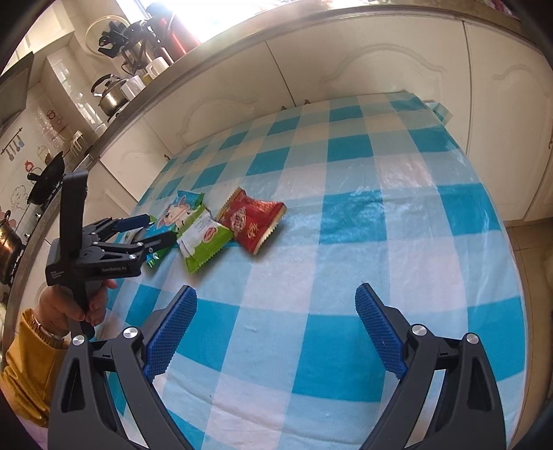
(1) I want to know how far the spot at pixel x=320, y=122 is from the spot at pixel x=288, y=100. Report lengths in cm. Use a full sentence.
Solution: In the real scene, the spot at pixel x=320, y=122 and the spot at pixel x=288, y=100 are separated by 13.4 cm, point to point.
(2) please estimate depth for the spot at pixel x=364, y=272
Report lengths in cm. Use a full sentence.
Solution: Looking through the camera, the spot at pixel x=364, y=272 is about 14.0 cm away.
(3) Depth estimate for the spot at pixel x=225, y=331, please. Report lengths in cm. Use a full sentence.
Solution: Relative to the camera, the spot at pixel x=225, y=331 sits at a depth of 15.1 cm.
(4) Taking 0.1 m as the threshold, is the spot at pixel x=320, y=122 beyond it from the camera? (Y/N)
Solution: Y
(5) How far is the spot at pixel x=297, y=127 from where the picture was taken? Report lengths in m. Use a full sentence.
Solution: The distance from the camera to the spot at pixel x=297, y=127 is 0.325 m.
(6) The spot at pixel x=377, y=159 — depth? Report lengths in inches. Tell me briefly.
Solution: The depth of the spot at pixel x=377, y=159 is 8.1 in.
